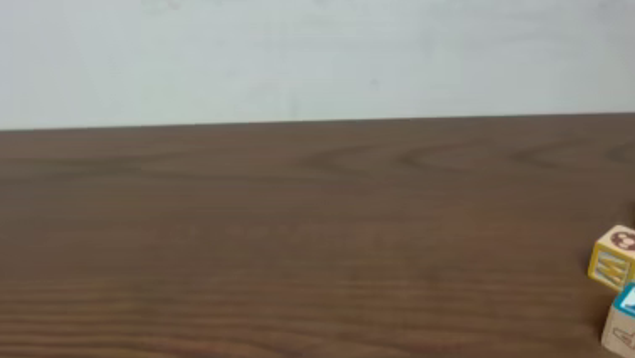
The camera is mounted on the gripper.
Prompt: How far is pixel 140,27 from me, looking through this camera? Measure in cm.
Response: 58.1 centimetres.

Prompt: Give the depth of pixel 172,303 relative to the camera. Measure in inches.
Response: 14.5 inches.

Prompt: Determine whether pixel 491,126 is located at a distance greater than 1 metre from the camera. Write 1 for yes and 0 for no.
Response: 0

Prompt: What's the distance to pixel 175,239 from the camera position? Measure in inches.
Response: 17.0 inches.

